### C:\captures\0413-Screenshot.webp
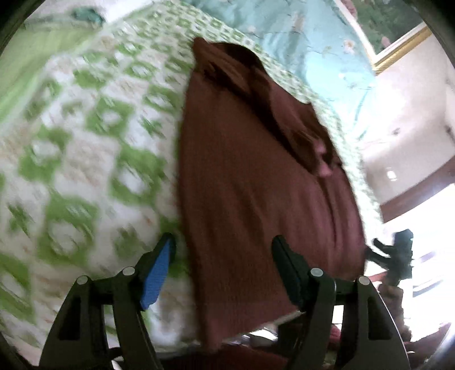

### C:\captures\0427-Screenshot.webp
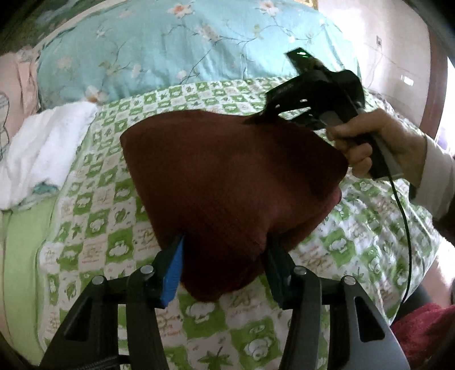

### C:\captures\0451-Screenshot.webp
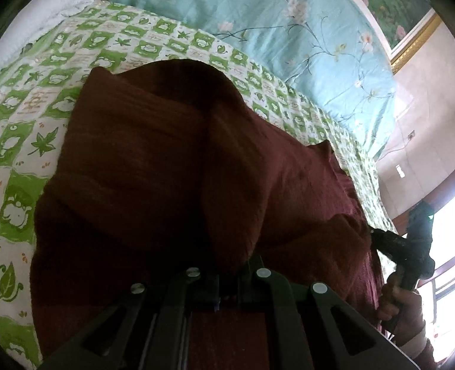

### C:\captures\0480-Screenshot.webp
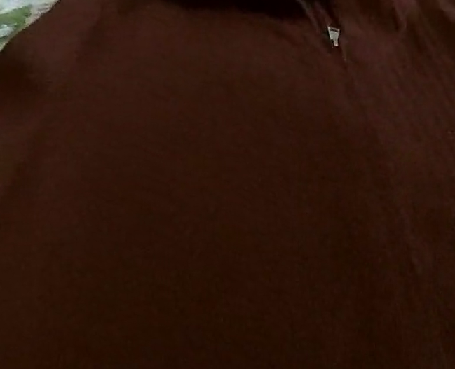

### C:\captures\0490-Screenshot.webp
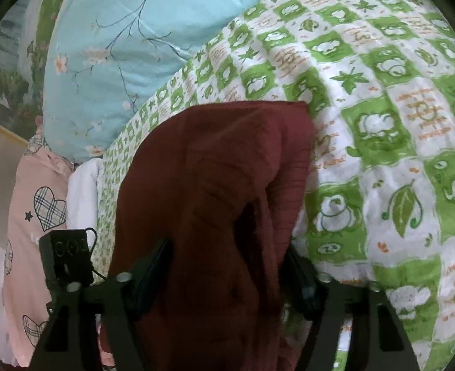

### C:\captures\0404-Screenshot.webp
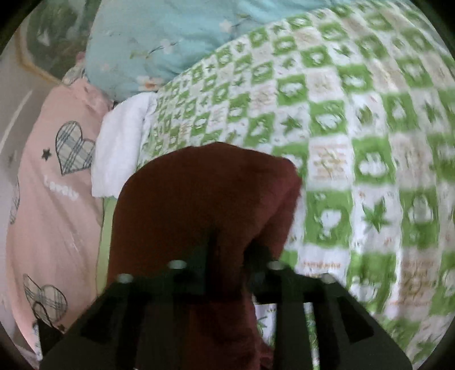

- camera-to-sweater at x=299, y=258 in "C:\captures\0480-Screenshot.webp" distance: 20 cm
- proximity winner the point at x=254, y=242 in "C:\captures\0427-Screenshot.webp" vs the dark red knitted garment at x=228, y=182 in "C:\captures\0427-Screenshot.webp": The point at x=254, y=242 in "C:\captures\0427-Screenshot.webp"
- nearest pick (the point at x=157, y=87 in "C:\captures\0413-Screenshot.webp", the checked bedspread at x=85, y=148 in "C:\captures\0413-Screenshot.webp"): The checked bedspread at x=85, y=148 in "C:\captures\0413-Screenshot.webp"
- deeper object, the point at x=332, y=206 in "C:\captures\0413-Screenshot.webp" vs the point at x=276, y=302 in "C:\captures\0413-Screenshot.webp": The point at x=332, y=206 in "C:\captures\0413-Screenshot.webp"
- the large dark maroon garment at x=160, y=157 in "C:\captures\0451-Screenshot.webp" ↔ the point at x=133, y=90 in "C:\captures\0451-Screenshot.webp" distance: 8 cm
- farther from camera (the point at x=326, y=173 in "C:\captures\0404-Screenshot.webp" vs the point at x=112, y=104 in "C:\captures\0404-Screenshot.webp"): The point at x=112, y=104 in "C:\captures\0404-Screenshot.webp"
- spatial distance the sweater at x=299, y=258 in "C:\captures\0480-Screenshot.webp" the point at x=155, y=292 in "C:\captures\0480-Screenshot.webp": 7 cm
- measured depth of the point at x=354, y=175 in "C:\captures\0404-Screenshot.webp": 11 cm
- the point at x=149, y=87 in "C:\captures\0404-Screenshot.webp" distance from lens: 44 cm
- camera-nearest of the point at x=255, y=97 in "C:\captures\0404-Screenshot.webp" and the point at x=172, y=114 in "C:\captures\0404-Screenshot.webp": The point at x=255, y=97 in "C:\captures\0404-Screenshot.webp"
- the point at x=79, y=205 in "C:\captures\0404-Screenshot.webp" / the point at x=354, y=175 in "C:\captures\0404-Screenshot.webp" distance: 70 cm
